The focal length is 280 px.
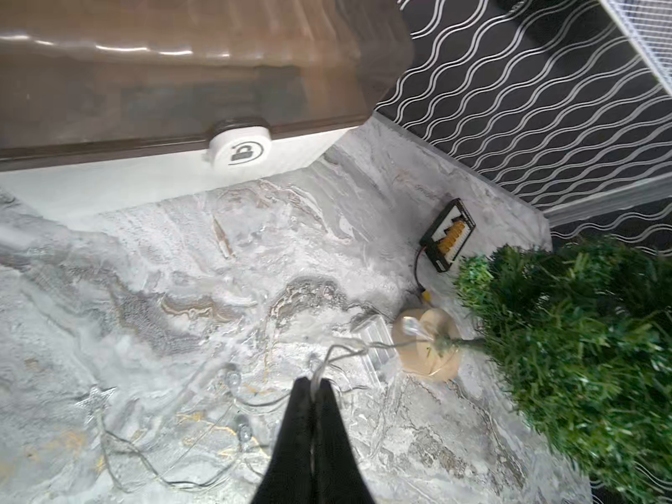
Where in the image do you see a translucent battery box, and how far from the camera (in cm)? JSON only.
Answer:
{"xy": [379, 360], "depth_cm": 38.7}

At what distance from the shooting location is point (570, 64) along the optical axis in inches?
18.01

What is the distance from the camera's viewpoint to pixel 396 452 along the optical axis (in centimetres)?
40.5

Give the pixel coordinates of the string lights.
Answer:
(96, 405)

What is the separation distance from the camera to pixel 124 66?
124 mm

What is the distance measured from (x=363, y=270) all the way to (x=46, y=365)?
1.202 ft

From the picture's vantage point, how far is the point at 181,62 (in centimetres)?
13.5

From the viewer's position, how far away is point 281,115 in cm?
22.0

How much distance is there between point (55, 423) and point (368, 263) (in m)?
0.382

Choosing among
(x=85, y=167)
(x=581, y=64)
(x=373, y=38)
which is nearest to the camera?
(x=85, y=167)

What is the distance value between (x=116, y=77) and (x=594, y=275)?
14.36 inches

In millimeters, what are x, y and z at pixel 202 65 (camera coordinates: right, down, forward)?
(-72, -94, 143)

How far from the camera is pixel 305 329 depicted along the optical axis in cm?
37.0

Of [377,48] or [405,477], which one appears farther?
[405,477]

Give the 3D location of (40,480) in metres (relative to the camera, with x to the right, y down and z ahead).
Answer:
(-0.241, 0.174, 0.221)

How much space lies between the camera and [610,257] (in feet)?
0.836

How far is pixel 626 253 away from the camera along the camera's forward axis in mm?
251

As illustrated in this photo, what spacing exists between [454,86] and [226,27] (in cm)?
47.0

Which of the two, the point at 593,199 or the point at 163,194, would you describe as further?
the point at 593,199
